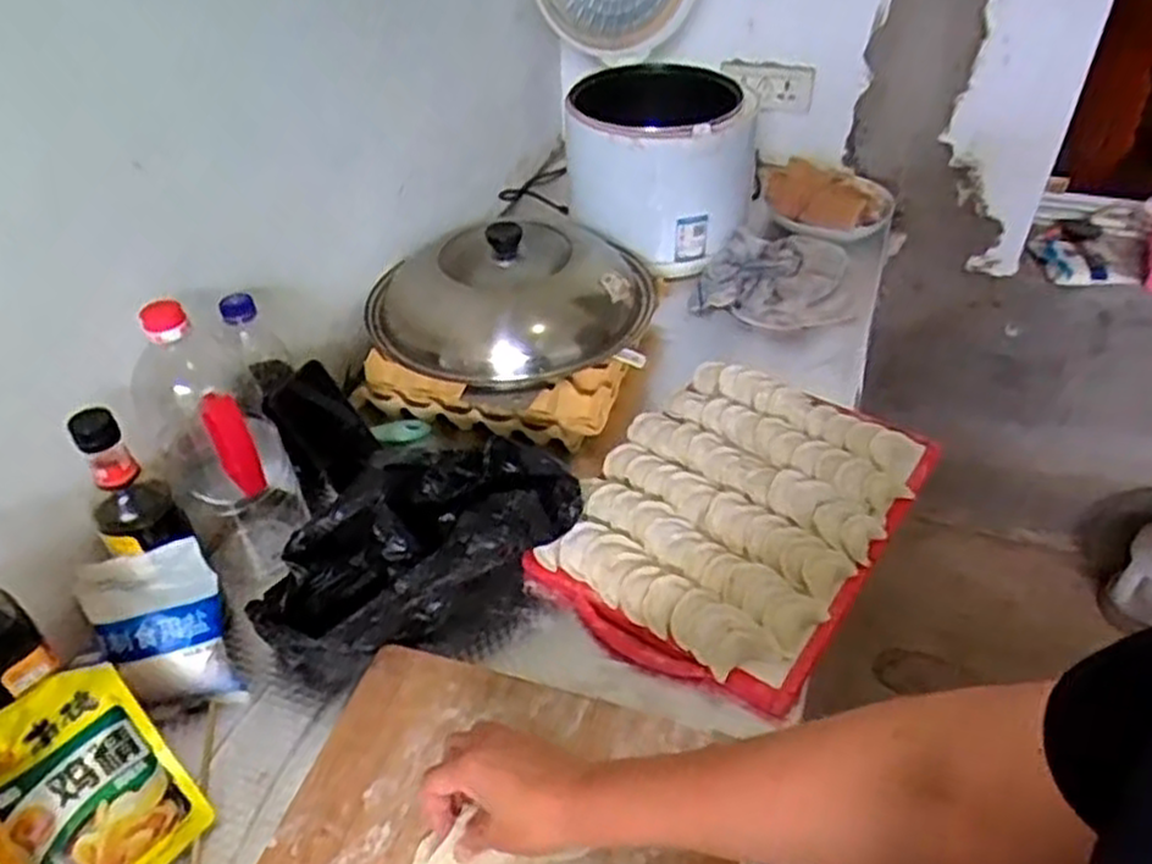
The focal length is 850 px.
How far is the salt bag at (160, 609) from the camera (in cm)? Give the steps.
Edge pixels: (178, 539), (221, 701)
True span ~ 13.9 cm
Span in the image = sqrt((221 - 178)**2 + (701 - 539)**2) = 168 px
Depth = focal length * true span / span in the image = 850 * 13.9 / 168 = 70.3 cm
